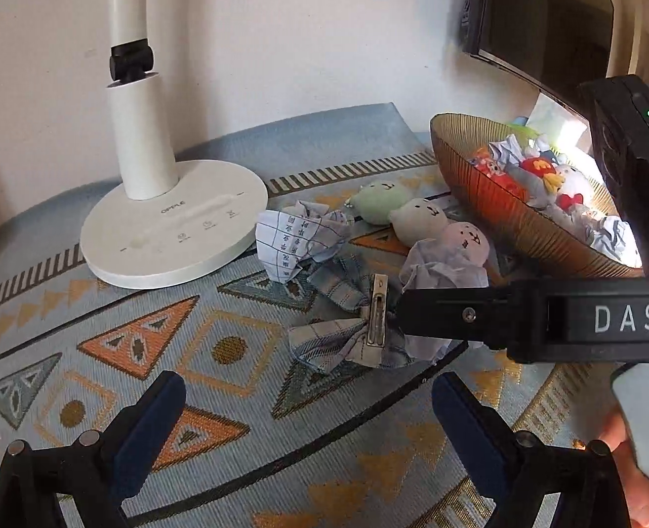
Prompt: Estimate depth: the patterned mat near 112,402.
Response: 11.6 cm or so.

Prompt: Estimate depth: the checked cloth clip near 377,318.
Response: 15.8 cm or so.

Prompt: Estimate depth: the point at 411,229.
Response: 20.8 cm or so.

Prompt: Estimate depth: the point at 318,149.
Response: 33.3 cm or so.

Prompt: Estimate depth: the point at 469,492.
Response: 10.3 cm or so.

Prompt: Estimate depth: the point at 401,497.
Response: 10.3 cm or so.

